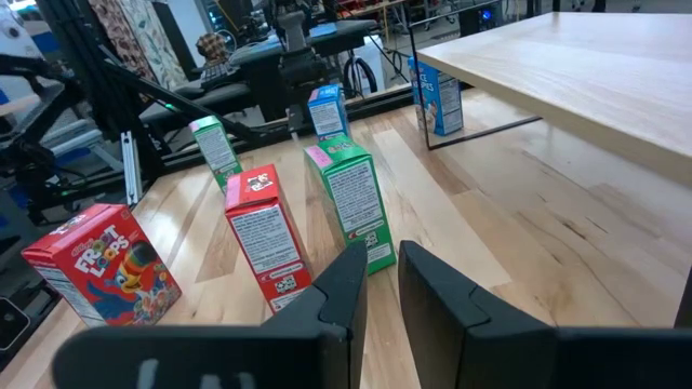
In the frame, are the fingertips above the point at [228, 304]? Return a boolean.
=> True
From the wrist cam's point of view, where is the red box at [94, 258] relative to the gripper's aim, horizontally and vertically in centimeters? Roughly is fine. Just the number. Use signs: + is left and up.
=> (23, -10)
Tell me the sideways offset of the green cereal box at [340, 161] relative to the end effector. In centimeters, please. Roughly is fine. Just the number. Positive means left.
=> 2
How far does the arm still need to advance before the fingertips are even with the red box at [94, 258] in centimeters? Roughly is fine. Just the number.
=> 17
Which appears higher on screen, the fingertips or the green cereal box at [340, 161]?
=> The green cereal box at [340, 161]
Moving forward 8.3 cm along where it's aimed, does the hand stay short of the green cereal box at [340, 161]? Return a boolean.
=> True
